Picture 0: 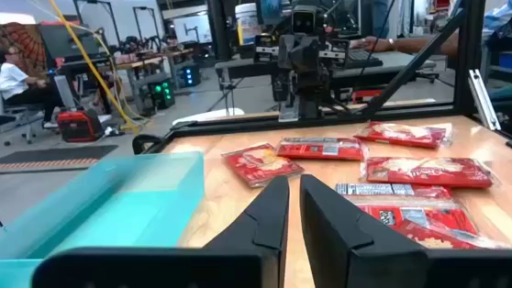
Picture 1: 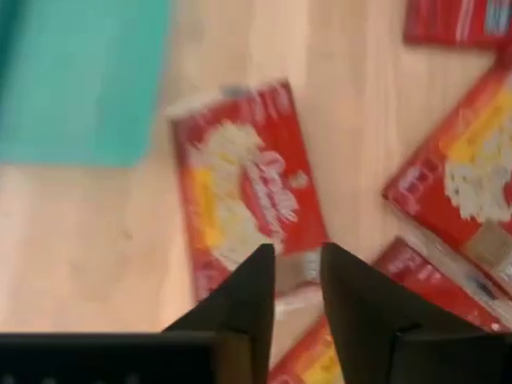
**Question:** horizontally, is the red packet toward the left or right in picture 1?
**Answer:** right

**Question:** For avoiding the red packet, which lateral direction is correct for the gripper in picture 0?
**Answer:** left

